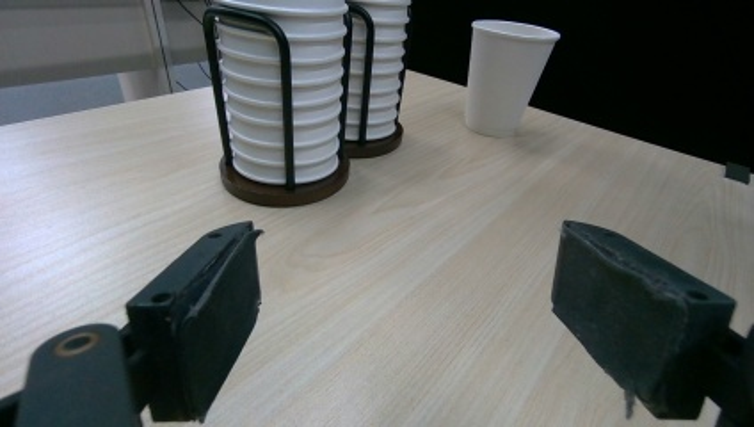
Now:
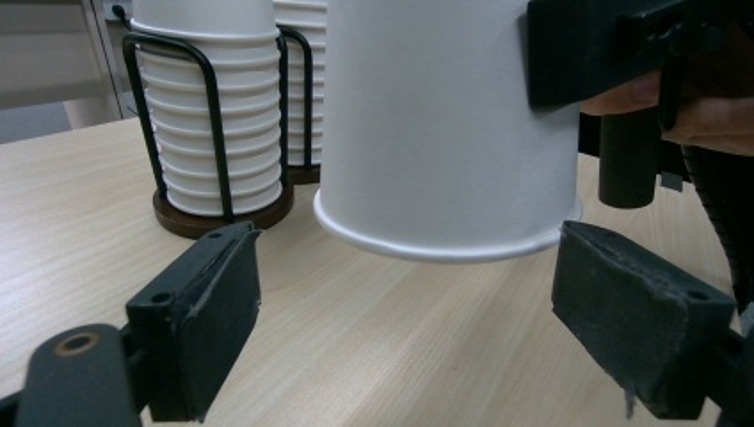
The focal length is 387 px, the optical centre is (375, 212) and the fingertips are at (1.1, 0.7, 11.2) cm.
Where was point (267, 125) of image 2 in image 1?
[331, 99]
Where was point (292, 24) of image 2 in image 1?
[360, 1]
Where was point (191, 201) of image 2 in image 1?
[256, 169]
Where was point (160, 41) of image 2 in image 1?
[240, 15]
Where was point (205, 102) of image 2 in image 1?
[278, 74]
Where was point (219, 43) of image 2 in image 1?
[294, 17]
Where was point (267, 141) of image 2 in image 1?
[330, 114]
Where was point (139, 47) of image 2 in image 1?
[218, 20]
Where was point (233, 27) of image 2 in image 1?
[308, 2]
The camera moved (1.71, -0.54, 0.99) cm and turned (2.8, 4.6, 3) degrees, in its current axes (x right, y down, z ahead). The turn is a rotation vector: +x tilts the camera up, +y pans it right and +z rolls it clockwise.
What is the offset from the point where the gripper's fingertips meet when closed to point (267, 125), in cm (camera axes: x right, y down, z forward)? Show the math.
Match in image 1: (331, 99)
Lens distortion: small
Without the rotation = (331, 99) rotated by (-2.8, -4.6, -3) degrees = (295, 121)
Disparity in x = 295 - 267 = 28 px
Pixels from centre = 295 - 375 = -80 px
Depth = (focal length · move right - pixels from centre · move ahead) / disparity = (387 · 1.71 - (-80) · 0.99) / 28 = (661.77 - (-79.2)) / 28 = 740.97 / 28 = 26.5 cm
Right of the camera = (x - centre x) · depth / focal length = (267 - 375) · 26.5 / 387 = -7.4 cm
Down from the camera = (y - centre y) · depth / focal length = (125 - 212) · 26.5 / 387 = -6.0 cm
From the fingertips = (right, down, depth) - fingertips = (-7.4, -6.0, 26.5) - (1.1, 0.7, 11.2) = (-8.5, -6.7, 15.3) cm
Between the fingers? no
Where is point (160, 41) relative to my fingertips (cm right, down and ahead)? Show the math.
Match in image 1: (240, 15)
Lens distortion: small
Without the rotation = (240, 15) rotated by (-2.8, -4.6, -3) degrees = (198, 40)
Disparity in x = 198 - 160 = 38 px
Pixels from centre = 198 - 375 = -177 px
Depth = (focal length · move right - pixels from centre · move ahead) / disparity = (387 · 1.71 - (-177) · 0.99) / 38 = (661.77 - (-175.23)) / 38 = 837 / 38 = 22.0 cm
Right of the camera = (x - centre x) · depth / focal length = (160 - 375) · 22.0 / 387 = -12.2 cm
Down from the camera = (y - centre y) · depth / focal length = (41 - 212) · 22.0 / 387 = -9.7 cm
From the fingertips = (right, down, depth) - fingertips = (-12.2, -9.7, 22.0) - (1.1, 0.7, 11.2) = (-13.3, -10.4, 10.8) cm
Between the fingers? no
